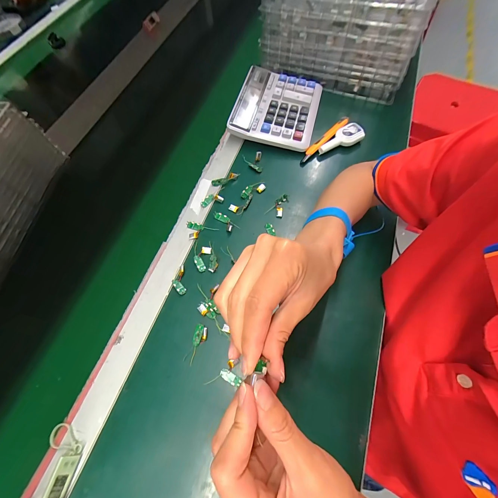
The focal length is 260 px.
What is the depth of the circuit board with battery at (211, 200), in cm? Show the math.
Edges: (200, 203), (223, 197)
Physical size ≈ 4.2 cm
Size in the image = √((223 − 200)² + (203 − 197)²) = 24 px
Distance from the camera = focal length × physical size / size in the image = 260 × 4.2 / 24 = 45.5 cm
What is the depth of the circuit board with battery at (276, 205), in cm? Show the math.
Edges: (265, 213), (288, 196)
Physical size ≈ 4.9 cm
Size in the image = √((288 − 265)² + (213 − 196)²) = 29 px
Distance from the camera = focal length × physical size / size in the image = 260 × 4.9 / 29 = 43.9 cm
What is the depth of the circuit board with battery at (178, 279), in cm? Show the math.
Edges: (181, 265), (184, 294)
Physical size ≈ 4.5 cm
Size in the image = √((184 − 181)² + (294 − 265)²) = 29 px
Distance from the camera = focal length × physical size / size in the image = 260 × 4.5 / 29 = 40.3 cm
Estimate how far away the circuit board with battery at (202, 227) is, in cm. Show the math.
Edges: (187, 222), (218, 230)
Physical size ≈ 5.4 cm
Size in the image = √((218 − 187)² + (230 − 222)²) = 32 px
Distance from the camera = focal length × physical size / size in the image = 260 × 5.4 / 32 = 43.9 cm
